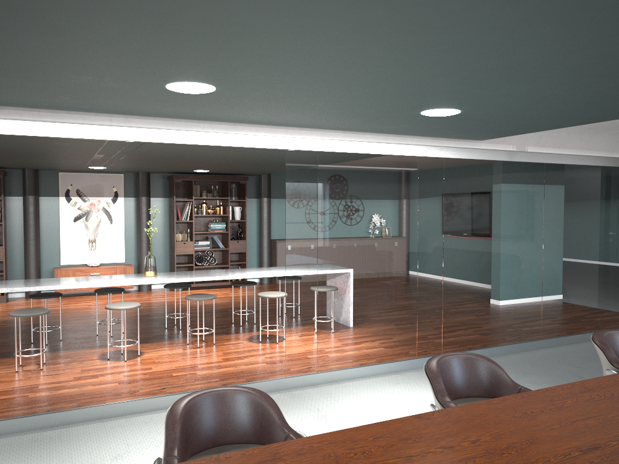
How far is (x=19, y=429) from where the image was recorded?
3398 mm

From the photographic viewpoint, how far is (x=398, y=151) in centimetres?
457

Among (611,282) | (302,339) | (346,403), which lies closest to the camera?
(346,403)

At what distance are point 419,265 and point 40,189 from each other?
21.8 feet

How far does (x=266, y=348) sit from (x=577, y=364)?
9.60 feet

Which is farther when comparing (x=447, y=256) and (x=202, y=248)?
(x=202, y=248)

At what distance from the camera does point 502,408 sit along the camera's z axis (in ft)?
6.31

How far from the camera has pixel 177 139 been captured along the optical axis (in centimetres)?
376

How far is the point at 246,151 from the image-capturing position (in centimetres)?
575

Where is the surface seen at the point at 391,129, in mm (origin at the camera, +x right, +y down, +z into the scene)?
(634, -793, 4148)

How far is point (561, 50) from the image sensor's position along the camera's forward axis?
206 cm

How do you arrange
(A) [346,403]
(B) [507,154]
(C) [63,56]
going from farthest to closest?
(B) [507,154]
(A) [346,403]
(C) [63,56]

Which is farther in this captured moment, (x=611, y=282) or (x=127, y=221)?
(x=127, y=221)

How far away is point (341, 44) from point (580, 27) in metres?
0.81

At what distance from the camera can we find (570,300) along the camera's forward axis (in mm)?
5608

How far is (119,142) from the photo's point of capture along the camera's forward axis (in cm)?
501

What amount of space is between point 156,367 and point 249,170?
14.4 feet

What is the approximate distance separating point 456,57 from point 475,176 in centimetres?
298

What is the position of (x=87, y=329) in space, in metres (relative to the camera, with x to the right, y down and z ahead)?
(-2.60, 1.14, 6.28)

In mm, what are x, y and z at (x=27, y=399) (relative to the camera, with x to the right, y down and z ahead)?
(-2104, 1247, 3999)

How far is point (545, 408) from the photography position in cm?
193

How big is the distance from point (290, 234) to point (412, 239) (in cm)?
116

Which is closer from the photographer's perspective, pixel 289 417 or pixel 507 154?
pixel 289 417
